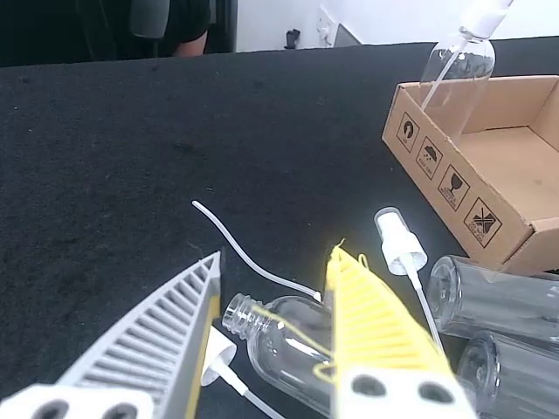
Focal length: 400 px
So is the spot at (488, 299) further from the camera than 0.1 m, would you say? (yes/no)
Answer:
Yes.
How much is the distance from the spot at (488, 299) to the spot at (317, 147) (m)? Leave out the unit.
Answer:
0.181
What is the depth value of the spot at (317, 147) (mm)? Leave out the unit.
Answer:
345
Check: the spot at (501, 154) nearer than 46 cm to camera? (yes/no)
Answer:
Yes.
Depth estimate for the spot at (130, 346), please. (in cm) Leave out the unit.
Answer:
8.2
